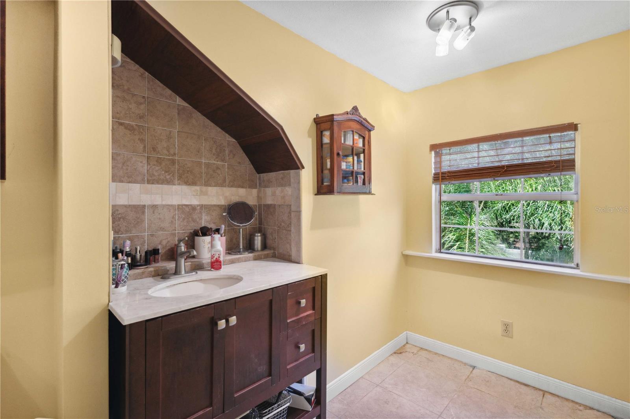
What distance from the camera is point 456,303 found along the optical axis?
104 inches

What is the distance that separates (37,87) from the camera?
116 centimetres

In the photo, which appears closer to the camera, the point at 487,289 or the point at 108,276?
the point at 108,276

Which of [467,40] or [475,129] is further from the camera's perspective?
[475,129]

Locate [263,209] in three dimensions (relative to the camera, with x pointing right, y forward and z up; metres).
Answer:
(-0.39, 2.17, 0.00)

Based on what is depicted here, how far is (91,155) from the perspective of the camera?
1.15 metres

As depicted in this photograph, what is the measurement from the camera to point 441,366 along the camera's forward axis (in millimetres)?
2512

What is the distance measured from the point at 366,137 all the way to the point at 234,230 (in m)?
1.20

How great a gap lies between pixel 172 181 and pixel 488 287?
2574mm

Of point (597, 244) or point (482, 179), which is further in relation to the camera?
point (482, 179)

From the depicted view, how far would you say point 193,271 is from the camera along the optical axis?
5.49ft

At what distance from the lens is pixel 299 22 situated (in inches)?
71.9

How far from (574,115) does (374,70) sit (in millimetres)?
1492

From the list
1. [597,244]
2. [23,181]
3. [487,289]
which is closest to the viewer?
[23,181]

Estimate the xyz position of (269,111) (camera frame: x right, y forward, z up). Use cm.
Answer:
(-28, 180, 61)

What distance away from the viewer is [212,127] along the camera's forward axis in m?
1.92

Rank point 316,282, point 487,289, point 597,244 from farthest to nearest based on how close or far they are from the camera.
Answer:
point 487,289 → point 597,244 → point 316,282

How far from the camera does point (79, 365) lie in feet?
3.67

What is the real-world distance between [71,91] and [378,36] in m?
1.76

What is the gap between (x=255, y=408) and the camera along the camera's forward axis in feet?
5.01

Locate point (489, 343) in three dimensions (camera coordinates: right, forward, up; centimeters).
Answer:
(147, 245, -113)

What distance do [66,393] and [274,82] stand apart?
1.79m

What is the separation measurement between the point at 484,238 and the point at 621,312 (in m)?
0.94
